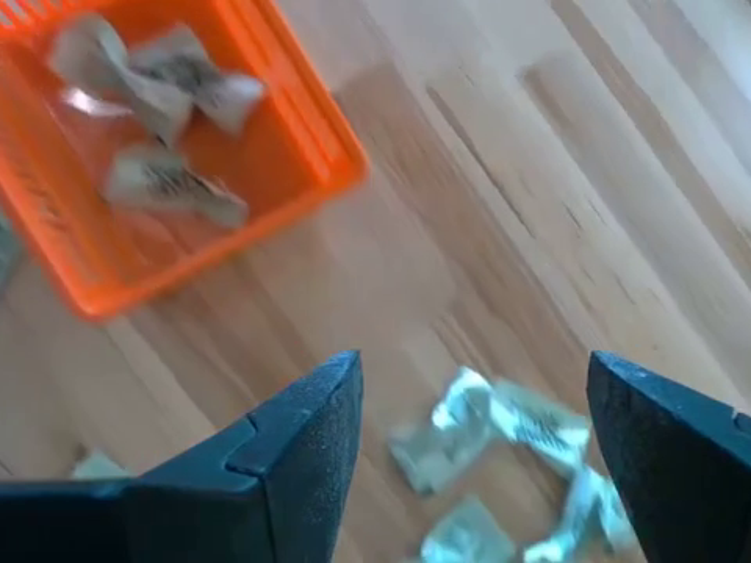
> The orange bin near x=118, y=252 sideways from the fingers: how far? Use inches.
5.8 inches to the left
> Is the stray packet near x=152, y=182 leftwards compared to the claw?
yes
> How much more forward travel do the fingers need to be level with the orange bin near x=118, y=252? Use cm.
11.3 centimeters
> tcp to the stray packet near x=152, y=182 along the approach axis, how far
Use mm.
126 millimeters
